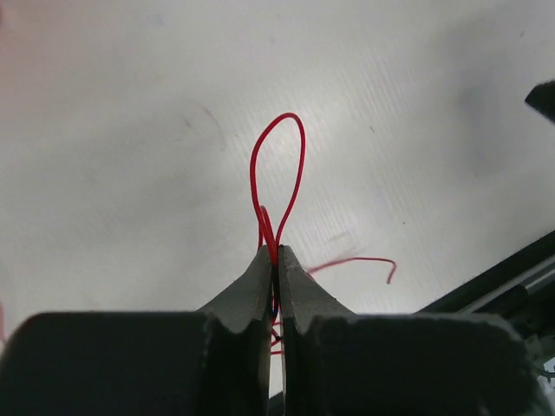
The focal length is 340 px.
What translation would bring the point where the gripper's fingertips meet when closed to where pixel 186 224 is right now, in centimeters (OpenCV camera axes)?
(-6.4, -1.2, 9.7)

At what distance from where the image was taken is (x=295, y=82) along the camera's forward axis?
0.240m

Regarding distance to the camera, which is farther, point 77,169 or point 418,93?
point 418,93

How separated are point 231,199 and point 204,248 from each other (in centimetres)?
4.1

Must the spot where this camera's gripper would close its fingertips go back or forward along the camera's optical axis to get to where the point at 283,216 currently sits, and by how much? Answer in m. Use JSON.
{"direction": "forward", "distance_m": 0.108}

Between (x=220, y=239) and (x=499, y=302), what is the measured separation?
260 millimetres

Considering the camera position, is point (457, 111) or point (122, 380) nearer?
point (122, 380)

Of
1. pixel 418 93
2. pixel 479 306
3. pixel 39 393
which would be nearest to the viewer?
pixel 39 393

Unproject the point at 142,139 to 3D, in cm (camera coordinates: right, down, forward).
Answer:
(-9.1, -5.3, 22.9)

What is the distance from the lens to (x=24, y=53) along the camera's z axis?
0.207m

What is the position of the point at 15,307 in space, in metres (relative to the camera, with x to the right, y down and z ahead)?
(-0.183, 0.063, 0.237)

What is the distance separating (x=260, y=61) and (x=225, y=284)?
0.165 m

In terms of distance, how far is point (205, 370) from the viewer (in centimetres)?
3.2

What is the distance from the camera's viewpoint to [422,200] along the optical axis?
0.277m

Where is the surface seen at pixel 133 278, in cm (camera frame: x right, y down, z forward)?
(-10.4, 4.4, 24.7)

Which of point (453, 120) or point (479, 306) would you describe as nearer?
point (453, 120)

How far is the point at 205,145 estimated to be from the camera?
23.8 centimetres

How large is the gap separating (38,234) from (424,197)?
289 mm

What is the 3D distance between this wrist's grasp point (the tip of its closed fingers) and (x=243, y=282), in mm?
50

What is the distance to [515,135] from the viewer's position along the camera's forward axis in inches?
11.03

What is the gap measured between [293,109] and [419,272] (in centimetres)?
17.3

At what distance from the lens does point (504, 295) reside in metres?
0.308

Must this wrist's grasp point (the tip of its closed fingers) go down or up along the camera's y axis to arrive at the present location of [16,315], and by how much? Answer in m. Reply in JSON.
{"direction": "down", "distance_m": 0.051}

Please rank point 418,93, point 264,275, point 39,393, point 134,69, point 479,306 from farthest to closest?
point 479,306
point 418,93
point 134,69
point 264,275
point 39,393

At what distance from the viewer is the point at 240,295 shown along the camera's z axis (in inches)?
3.52

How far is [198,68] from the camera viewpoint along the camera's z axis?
22.6 centimetres
